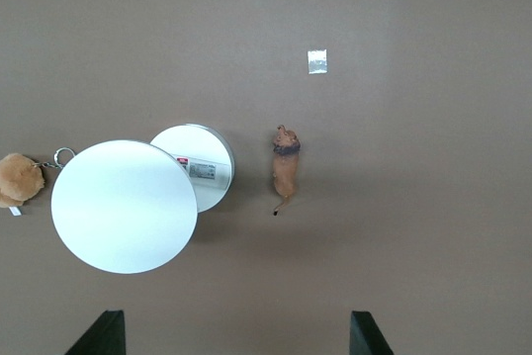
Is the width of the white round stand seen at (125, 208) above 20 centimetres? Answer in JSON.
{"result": false}

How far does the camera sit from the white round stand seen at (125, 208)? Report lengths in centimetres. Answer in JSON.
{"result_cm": 31.7}

